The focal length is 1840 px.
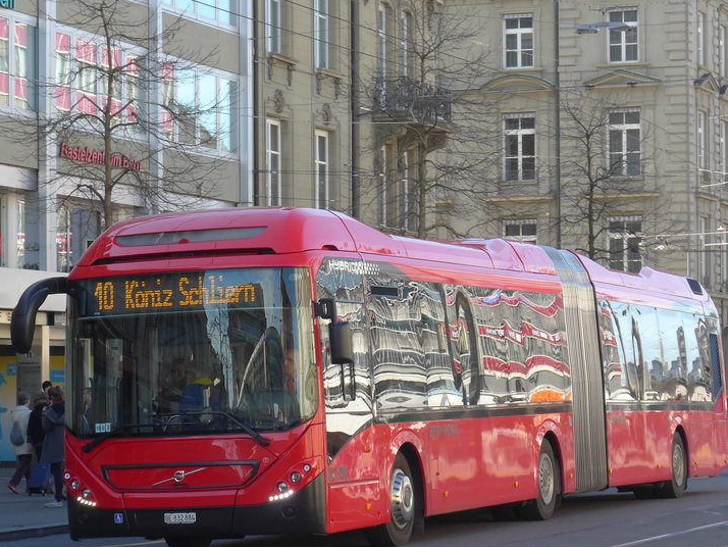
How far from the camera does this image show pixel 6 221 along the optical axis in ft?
112

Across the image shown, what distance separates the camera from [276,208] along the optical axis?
16.9 m

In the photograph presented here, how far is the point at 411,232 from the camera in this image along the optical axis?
42513 mm

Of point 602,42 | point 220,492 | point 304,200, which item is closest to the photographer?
point 220,492

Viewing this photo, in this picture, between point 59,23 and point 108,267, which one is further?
point 59,23

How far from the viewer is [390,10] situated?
47498 millimetres

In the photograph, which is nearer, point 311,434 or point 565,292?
point 311,434

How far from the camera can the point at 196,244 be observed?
16584mm

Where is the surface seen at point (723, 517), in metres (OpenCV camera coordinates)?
(4.29, 2.91, 22.02)

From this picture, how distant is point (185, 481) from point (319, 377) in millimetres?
1502

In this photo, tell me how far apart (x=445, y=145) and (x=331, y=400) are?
31.2 meters

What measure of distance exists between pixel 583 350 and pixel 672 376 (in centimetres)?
400

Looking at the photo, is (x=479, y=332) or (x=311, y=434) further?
(x=479, y=332)

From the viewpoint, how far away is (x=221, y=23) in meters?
40.0

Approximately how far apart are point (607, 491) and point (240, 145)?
44.6 feet

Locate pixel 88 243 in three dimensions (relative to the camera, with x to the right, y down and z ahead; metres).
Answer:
(-5.39, -0.59, 35.84)

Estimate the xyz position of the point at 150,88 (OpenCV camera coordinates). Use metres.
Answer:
(-3.67, -3.18, 31.54)

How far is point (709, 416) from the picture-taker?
28932 millimetres

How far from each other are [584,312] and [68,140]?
1218 centimetres

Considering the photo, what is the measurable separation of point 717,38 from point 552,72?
276 inches

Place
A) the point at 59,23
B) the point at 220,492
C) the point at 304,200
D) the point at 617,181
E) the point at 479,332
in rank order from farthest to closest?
the point at 617,181 > the point at 304,200 > the point at 59,23 > the point at 479,332 > the point at 220,492

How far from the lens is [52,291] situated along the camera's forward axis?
1713 centimetres

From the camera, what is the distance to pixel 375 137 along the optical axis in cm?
4599
